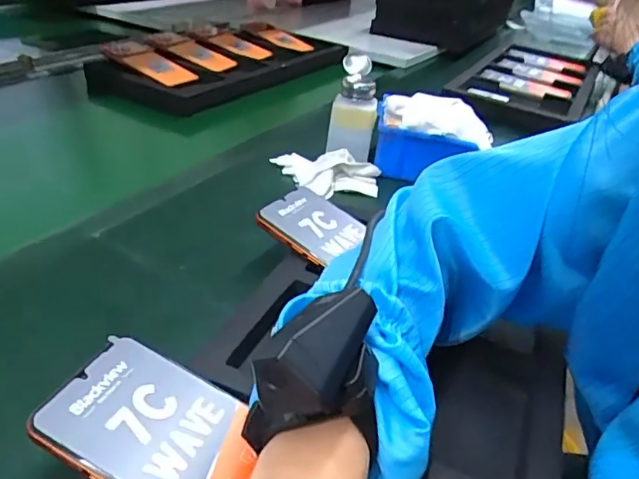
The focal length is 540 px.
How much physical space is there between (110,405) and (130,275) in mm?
172

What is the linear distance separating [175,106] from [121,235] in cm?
34.2

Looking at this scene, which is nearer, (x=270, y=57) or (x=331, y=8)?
(x=270, y=57)

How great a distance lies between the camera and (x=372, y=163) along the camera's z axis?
63.0cm

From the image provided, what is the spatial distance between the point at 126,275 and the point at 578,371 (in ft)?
1.109

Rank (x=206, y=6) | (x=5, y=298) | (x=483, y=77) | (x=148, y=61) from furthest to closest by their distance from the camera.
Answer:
1. (x=206, y=6)
2. (x=483, y=77)
3. (x=148, y=61)
4. (x=5, y=298)

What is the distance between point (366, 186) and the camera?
0.609m

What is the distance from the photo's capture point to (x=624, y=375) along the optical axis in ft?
0.983

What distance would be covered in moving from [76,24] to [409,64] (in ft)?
2.325

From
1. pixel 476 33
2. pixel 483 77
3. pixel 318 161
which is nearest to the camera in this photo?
pixel 318 161

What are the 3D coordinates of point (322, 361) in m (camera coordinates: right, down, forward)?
(0.001, 0.051, 0.224)

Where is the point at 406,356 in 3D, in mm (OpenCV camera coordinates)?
(44, 59, 269)

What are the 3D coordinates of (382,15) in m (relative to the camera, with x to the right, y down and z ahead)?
(0.130, -0.460, 1.098)

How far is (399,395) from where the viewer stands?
256 mm

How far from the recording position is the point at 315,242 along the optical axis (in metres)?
0.438

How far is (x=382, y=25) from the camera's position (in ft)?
3.602

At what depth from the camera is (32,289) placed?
40.1cm

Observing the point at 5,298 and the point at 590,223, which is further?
the point at 5,298

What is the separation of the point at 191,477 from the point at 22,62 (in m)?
0.768

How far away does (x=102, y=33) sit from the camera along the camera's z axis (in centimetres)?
118.6

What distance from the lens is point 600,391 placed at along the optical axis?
31.4cm

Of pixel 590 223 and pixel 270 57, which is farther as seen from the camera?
pixel 270 57

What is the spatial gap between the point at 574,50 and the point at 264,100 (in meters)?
0.925
